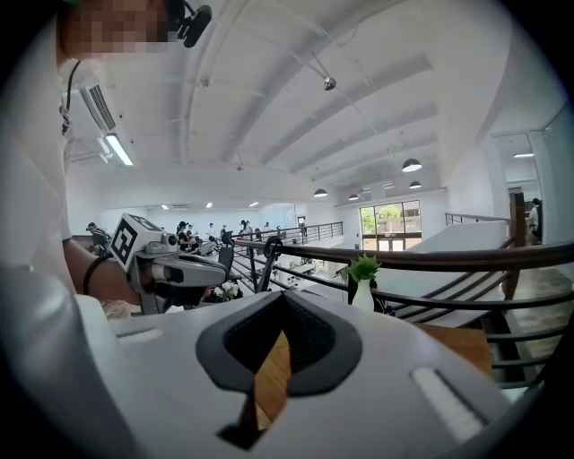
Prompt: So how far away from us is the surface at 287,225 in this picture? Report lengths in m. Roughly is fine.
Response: 6.3

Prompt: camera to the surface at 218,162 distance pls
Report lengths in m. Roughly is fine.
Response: 4.5

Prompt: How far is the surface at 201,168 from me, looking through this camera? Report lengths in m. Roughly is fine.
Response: 4.3

